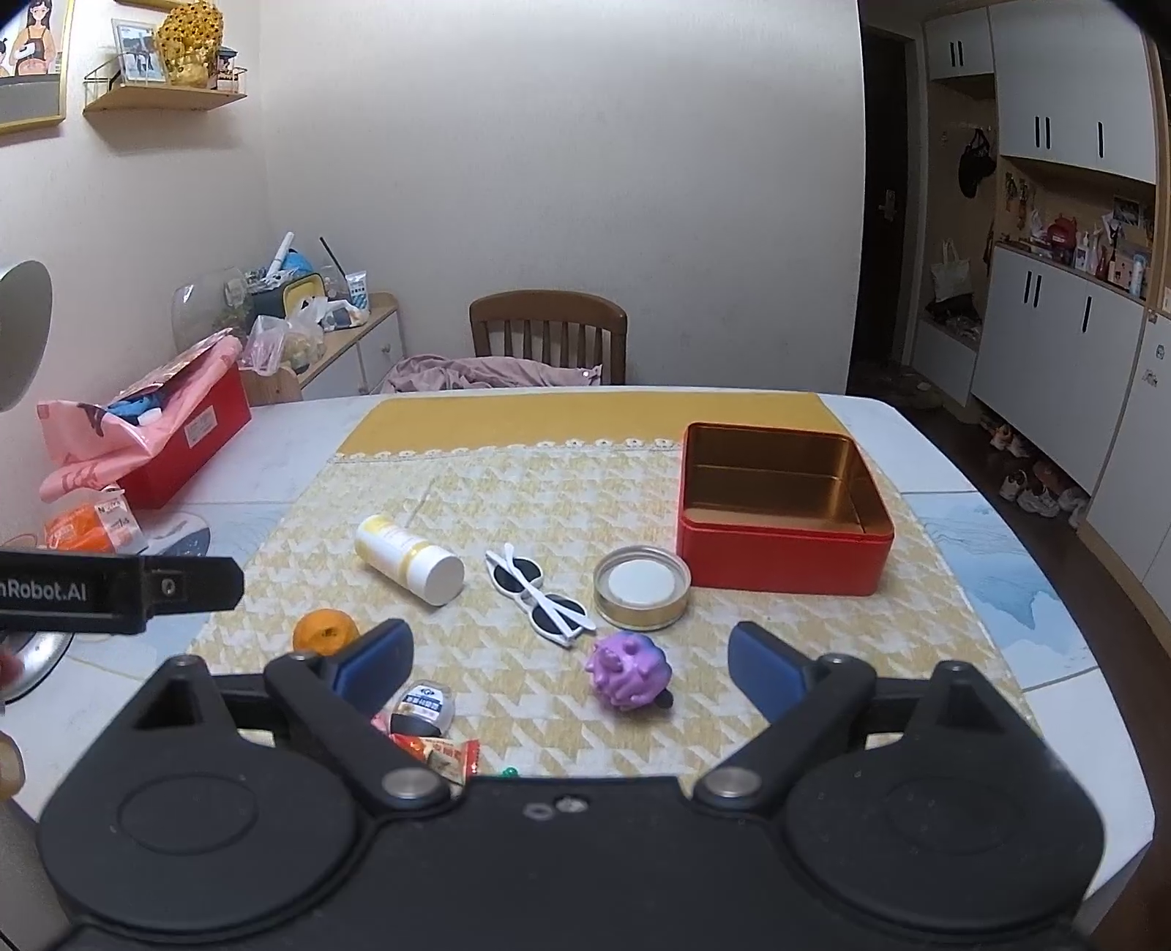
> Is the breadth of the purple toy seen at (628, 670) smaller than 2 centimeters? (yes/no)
no
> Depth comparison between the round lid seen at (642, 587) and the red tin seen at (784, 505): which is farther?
the red tin
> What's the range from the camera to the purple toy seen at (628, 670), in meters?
0.323 meters
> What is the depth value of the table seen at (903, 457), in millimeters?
617 millimeters
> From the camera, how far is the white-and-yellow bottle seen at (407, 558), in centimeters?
43.0 centimeters
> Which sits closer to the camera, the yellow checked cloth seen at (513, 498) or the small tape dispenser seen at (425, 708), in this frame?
the small tape dispenser
